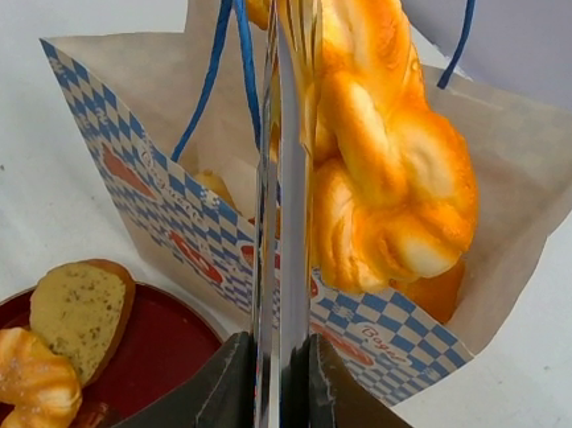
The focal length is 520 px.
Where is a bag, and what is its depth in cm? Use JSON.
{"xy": [130, 85], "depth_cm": 30.2}
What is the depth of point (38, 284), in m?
0.470
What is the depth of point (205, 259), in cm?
34.0
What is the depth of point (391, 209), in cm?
19.0
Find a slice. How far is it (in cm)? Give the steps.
Pixel: (82, 300)
Edges: (49, 346), (129, 275)
Apparent size = sqrt((129 - 49)^2 + (346 - 275)^2) = 107 px
Real size: about 9.7 cm
Distance from the camera = focal length * real size / apparent size = 520 * 9.7 / 107 = 47.1 cm
